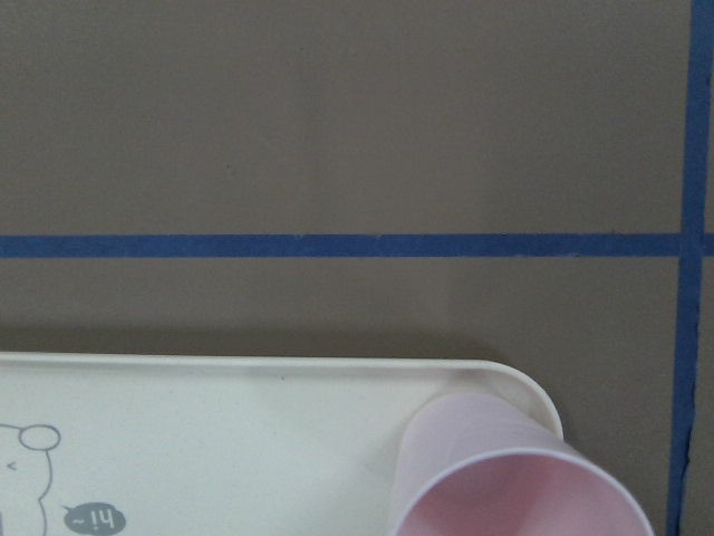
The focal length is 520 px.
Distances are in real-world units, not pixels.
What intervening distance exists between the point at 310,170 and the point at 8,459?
0.617ft

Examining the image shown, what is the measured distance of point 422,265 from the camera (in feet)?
0.72

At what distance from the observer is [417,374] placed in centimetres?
22.1

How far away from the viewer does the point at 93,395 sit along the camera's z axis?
228 millimetres

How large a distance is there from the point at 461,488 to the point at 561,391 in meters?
0.06

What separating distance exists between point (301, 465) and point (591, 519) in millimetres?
117

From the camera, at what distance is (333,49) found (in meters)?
0.21

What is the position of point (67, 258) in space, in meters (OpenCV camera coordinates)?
(-0.126, -0.005, 0.225)

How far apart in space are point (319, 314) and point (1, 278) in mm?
141

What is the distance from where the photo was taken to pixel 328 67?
0.706 feet

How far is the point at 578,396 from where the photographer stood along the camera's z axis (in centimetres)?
22.3

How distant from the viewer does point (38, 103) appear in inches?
8.66

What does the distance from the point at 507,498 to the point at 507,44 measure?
0.19 meters

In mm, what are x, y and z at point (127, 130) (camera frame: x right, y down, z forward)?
(-97, -60, 220)

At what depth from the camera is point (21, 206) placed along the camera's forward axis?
224 millimetres

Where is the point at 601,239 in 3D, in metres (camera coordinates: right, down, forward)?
(0.102, -0.013, 0.217)

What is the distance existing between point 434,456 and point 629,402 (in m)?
0.11

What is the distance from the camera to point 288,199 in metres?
0.22
